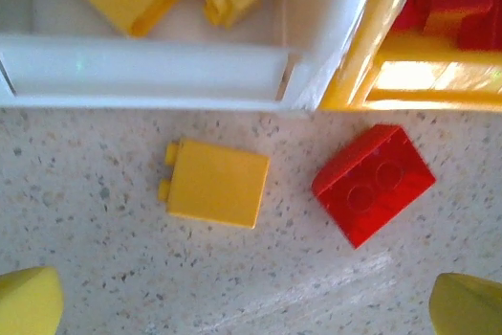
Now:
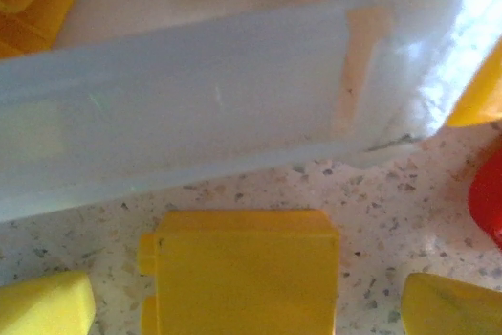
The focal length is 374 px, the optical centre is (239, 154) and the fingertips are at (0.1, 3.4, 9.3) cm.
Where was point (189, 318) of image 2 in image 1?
[188, 187]
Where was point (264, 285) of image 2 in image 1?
[228, 177]
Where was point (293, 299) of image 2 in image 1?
[241, 186]
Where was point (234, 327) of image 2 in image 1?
[210, 197]
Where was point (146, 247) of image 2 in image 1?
[172, 148]
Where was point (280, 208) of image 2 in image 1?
[240, 148]
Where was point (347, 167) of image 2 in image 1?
[279, 134]
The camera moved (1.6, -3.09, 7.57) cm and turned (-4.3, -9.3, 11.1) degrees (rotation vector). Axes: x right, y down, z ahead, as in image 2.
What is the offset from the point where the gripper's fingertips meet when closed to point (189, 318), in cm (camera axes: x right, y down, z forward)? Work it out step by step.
In image 1: (188, 187)
Lens distortion: small
Corrected for the turn = (188, 187) rotated by (4.3, 9.3, -11.1) degrees = (253, 162)
Disparity in y = 162 − 318 = -156 px
Pixels from centre = 162 − 154 = 8 px
Depth = (focal length × move down − pixels from centre × move ahead) / disparity = (374 × (-3.09) − 8 × 7.57) / (-156) = (-1155.66 − 60.56) / (-156) = -1216.22 / (-156) = 7.8 cm
Right of the camera = (x − centre x) × depth / focal length = (189 − 239) × 7.8 / 374 = -1.0 cm
Down from the camera = (y − centre y) × depth / focal length = (318 − 154) × 7.8 / 374 = 3.4 cm
Offset = (right, down, depth) − fingertips = (-1.0, 3.4, 7.8) − (0.1, 3.4, 9.3) = (-1.1, 0.0, -1.5) cm
Would closing now pinch that exact spot? yes
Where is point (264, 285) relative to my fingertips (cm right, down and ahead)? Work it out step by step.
In image 1: (228, 177)
Lens distortion: small
Corrected for the turn = (228, 177) rotated by (4.3, 9.3, -11.1) degrees = (291, 145)
Disparity in y = 145 − 285 = -140 px
Pixels from centre = 145 − 154 = -9 px
Depth = (focal length × move down − pixels from centre × move ahead) / disparity = (374 × (-3.09) − (-9) × 7.57) / (-140) = (-1155.66 − (-68.13)) / (-140) = -1087.53 / (-140) = 7.8 cm
Right of the camera = (x − centre x) × depth / focal length = (264 − 239) × 7.8 / 374 = 0.5 cm
Down from the camera = (y − centre y) × depth / focal length = (285 − 154) × 7.8 / 374 = 2.7 cm
Offset = (right, down, depth) − fingertips = (0.5, 2.7, 7.8) − (0.1, 3.4, 9.3) = (0.4, -0.7, -1.5) cm
Would closing now pinch that exact spot? maybe
